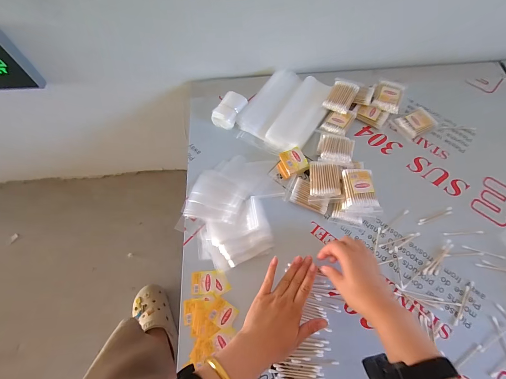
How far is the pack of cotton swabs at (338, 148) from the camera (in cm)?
54.2
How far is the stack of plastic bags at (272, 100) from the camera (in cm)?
61.5
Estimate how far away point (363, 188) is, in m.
0.483
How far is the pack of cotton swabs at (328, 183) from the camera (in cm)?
51.8
